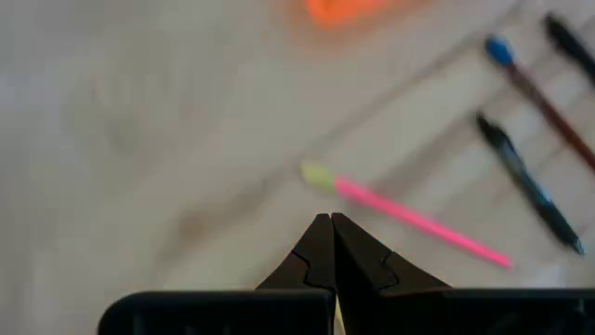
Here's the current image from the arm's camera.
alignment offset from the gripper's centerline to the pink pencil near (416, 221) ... Right by 76mm, down by 58mm.
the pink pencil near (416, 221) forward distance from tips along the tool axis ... 102mm.
